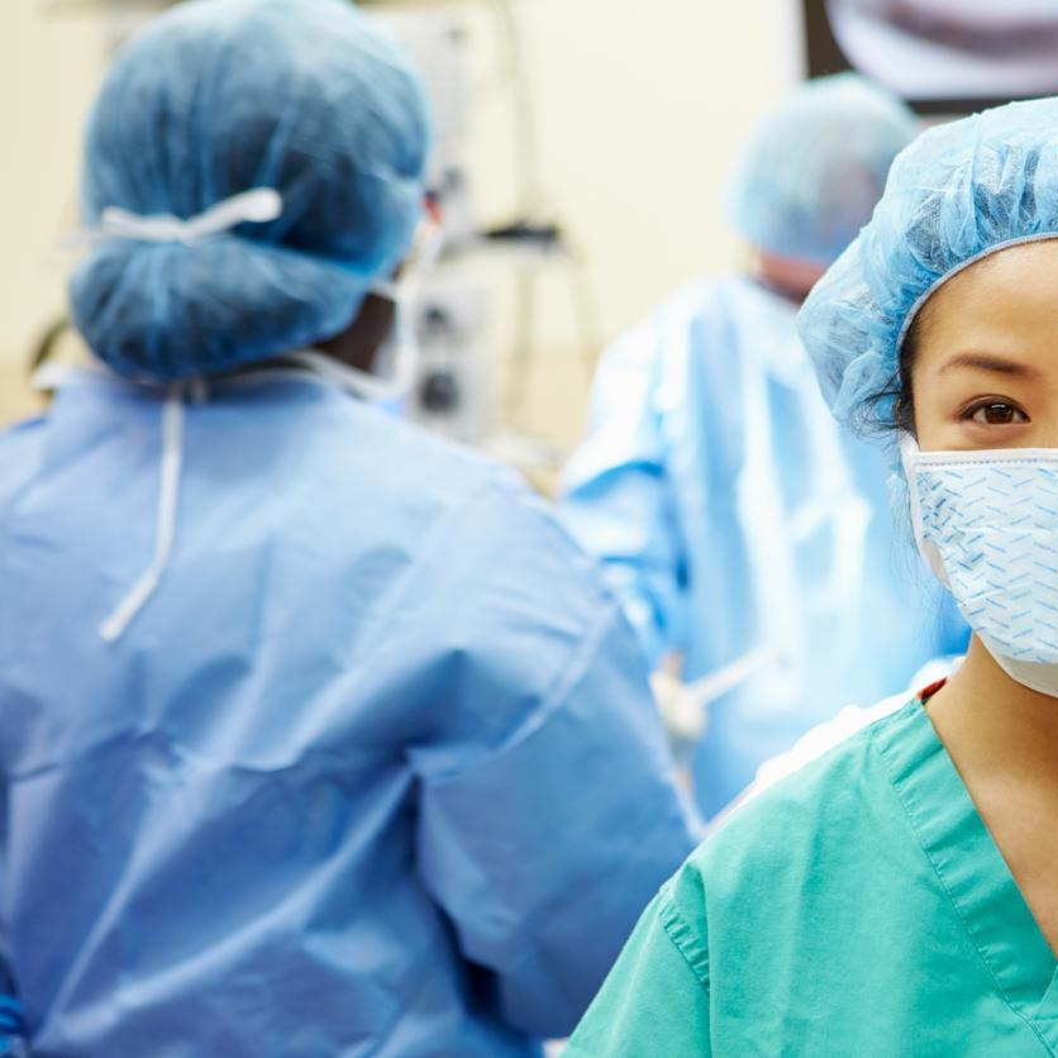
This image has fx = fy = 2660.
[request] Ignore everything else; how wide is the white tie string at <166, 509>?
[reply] Just about 1.0 cm.
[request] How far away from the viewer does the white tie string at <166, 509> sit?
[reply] 162.7 cm or so.
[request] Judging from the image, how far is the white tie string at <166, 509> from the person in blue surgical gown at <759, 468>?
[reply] Somewhere around 77.3 cm.
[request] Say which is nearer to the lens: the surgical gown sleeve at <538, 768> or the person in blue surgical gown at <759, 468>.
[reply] Closer: the surgical gown sleeve
